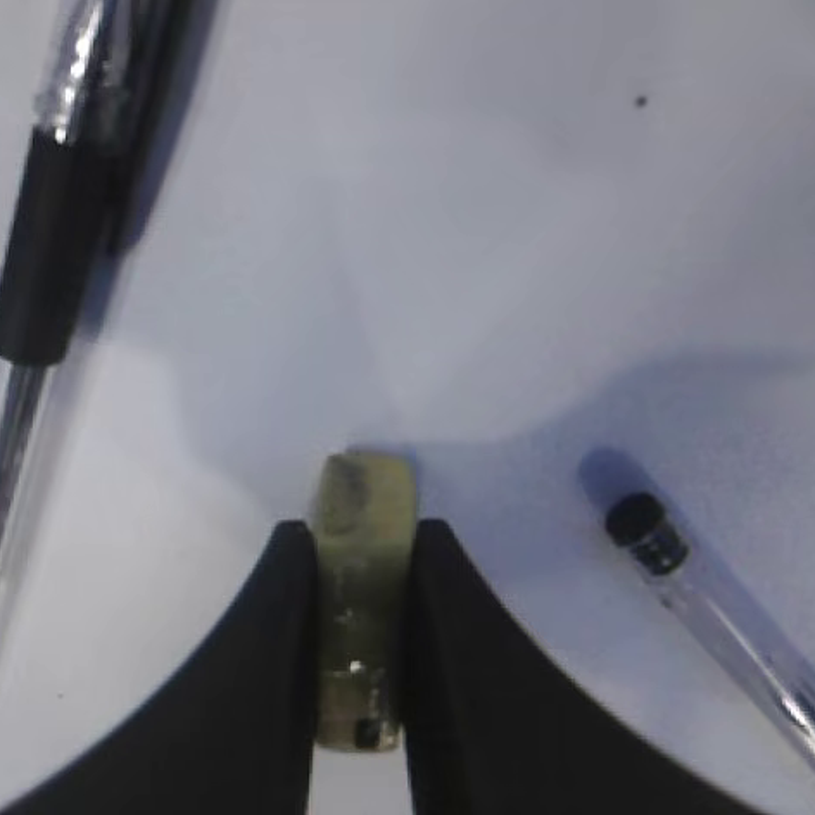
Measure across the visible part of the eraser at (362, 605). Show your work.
Physical span ≈ 3.9 cm
Edges: (362, 448), (362, 751)
Span in the image = 751 - 448 = 303 px
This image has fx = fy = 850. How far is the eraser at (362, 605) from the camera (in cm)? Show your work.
Depth = focal length · physical span / span in the image = 850 · 3.9 / 303 = 10.9 cm
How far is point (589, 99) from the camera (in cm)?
9.8
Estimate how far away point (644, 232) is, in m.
0.10
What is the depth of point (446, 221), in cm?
10.6
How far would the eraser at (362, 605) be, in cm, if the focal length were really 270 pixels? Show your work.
Depth = focal length · physical span / span in the image = 270 · 3.9 / 303 = 3.5 cm
